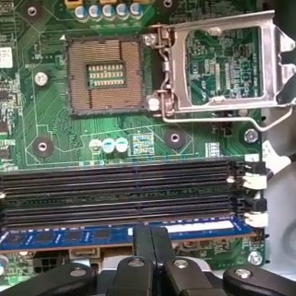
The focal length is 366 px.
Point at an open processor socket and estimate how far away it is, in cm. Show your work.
Location: (106, 75)
Endpoints: (103, 38), (107, 112)
Size in pixels = sqrt((107 - 103)**2 + (112 - 38)**2) = 74 px
Real size ~ 4.1 cm
Distance from the camera = focal length * real size / size in pixels = 366 * 4.1 / 74 = 20.3 cm
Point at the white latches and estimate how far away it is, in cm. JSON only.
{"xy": [255, 219], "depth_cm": 19.4}
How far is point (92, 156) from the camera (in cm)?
20.7
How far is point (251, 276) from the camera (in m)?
0.110
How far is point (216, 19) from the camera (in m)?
0.185
